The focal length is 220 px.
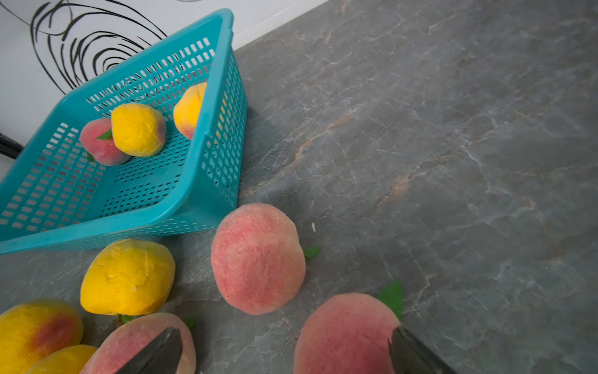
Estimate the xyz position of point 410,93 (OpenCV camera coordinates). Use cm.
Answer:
(12.1, -9.5, 24.7)

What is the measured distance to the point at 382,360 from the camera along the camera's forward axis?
103 millimetres

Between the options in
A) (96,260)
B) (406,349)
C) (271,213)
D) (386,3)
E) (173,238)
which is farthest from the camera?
(386,3)

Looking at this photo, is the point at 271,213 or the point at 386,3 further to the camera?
the point at 386,3

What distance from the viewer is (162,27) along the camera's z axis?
434mm

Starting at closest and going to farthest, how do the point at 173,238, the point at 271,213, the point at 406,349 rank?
the point at 406,349 → the point at 271,213 → the point at 173,238

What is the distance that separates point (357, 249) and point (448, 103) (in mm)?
165

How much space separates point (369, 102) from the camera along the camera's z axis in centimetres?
26.1

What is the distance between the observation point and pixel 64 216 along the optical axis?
31.5 cm

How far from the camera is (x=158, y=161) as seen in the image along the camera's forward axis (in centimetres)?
35.1

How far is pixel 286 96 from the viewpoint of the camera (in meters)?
0.318

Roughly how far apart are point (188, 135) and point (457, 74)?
0.323m

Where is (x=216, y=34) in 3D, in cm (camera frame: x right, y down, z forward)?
(-10.7, -18.4, 27.8)

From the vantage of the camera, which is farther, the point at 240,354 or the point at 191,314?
the point at 191,314

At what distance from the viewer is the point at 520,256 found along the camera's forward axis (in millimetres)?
158

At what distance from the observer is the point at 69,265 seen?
1.039 feet

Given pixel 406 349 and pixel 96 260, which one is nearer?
pixel 406 349

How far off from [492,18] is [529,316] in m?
0.282

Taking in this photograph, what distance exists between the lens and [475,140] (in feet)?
0.664

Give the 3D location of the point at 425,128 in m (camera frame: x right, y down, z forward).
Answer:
(0.124, -0.054, 0.224)

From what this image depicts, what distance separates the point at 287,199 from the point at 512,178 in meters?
0.189

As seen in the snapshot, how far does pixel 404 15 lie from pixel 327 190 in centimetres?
26.0

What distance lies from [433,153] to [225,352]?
0.821 feet
